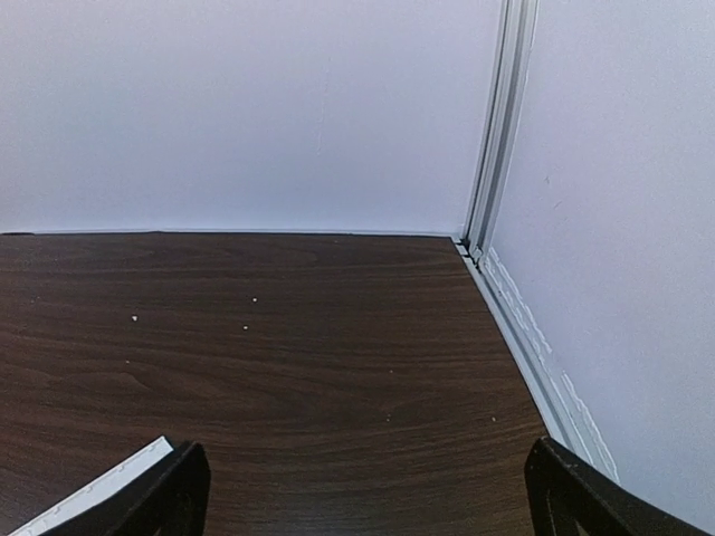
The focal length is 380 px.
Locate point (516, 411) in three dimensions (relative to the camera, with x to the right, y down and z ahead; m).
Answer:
(0.113, 0.107, 0.249)

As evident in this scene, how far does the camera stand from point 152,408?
223 millimetres

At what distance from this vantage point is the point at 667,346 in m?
0.191

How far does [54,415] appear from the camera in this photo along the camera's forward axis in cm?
19.6

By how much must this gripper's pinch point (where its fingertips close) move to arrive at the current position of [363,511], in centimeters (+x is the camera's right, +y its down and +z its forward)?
(-0.1, 8.4, 9.0)

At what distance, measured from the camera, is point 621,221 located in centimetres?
24.4

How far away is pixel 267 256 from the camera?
0.401m

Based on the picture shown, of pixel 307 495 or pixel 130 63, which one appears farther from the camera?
pixel 130 63

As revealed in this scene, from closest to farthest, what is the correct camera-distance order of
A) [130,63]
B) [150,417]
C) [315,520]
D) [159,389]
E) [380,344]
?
1. [315,520]
2. [150,417]
3. [159,389]
4. [380,344]
5. [130,63]

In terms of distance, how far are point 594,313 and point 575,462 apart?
0.803ft

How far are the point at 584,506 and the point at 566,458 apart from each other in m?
0.015

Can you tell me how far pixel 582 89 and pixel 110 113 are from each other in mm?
518

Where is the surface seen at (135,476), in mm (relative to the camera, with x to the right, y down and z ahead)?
(-137, 127, 176)

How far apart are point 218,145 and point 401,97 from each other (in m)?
0.219

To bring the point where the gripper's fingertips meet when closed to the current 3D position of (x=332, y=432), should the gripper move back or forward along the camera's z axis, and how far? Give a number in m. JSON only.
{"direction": "forward", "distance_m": 0.136}

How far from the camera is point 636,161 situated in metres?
0.224

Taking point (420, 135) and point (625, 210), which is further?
point (420, 135)

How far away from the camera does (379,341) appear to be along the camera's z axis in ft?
0.998

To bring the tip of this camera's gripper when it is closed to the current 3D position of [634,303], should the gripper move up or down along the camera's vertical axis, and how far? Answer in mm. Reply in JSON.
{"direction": "up", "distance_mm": 27}

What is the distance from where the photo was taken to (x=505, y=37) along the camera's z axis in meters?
0.364

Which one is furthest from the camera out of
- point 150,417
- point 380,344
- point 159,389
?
point 380,344

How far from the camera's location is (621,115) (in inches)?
9.20

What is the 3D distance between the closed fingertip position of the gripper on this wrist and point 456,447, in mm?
157

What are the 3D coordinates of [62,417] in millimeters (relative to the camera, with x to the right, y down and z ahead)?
(-217, 109, 198)

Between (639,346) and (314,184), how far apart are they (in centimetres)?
37.5

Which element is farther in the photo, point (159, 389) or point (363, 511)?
point (159, 389)

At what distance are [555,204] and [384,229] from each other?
22.1 cm
